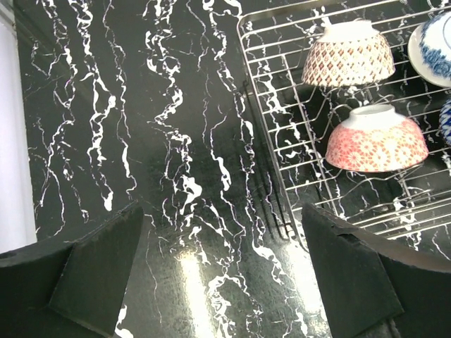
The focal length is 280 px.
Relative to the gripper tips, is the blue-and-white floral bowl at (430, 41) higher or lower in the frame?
higher
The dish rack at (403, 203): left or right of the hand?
right
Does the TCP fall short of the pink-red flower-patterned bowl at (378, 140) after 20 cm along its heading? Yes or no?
no
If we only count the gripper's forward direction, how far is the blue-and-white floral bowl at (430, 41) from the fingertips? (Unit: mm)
~323 mm
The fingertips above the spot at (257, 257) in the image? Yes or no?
yes
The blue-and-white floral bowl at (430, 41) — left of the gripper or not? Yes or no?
no
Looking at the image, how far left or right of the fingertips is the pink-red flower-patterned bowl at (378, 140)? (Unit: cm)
16.9 cm to the right
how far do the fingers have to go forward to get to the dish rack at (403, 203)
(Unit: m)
~0.148 m
